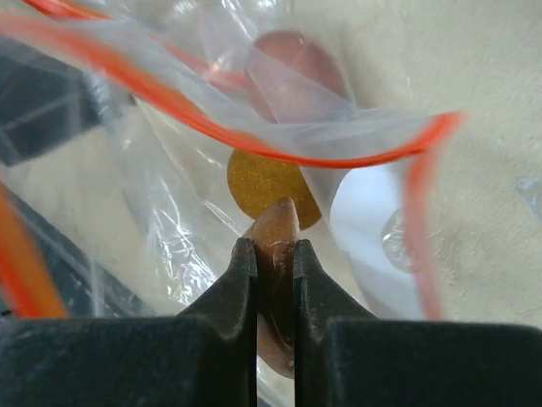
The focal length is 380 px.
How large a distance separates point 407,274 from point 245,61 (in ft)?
0.654

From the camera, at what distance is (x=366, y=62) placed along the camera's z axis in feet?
0.833

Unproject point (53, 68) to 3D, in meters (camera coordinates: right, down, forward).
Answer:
(-0.130, -0.081, 0.228)

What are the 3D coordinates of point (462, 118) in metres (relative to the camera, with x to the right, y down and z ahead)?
(0.117, -0.052, 0.227)

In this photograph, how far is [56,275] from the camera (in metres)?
0.479

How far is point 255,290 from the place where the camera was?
0.340ft

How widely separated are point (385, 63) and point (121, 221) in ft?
0.993

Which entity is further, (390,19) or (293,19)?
(293,19)

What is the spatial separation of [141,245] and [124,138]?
0.359ft

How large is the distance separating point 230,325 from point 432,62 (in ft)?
0.738

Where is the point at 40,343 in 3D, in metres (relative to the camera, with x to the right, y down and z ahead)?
(-0.020, 0.012, 0.033)

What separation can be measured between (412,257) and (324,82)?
130mm

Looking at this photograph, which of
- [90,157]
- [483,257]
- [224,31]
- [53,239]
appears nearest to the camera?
[483,257]

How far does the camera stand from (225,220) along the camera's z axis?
0.329m

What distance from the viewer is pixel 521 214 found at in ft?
0.710

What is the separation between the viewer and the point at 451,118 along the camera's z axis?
9.08 inches

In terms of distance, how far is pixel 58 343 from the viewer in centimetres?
3.3

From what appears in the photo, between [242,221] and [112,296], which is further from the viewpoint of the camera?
[112,296]

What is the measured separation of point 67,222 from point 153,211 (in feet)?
0.499

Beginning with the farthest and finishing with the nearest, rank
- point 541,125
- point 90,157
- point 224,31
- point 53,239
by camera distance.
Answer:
point 53,239, point 90,157, point 224,31, point 541,125

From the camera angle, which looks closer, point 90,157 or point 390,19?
point 390,19

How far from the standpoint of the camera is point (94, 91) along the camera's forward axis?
9.66 inches

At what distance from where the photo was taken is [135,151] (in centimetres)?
38.0
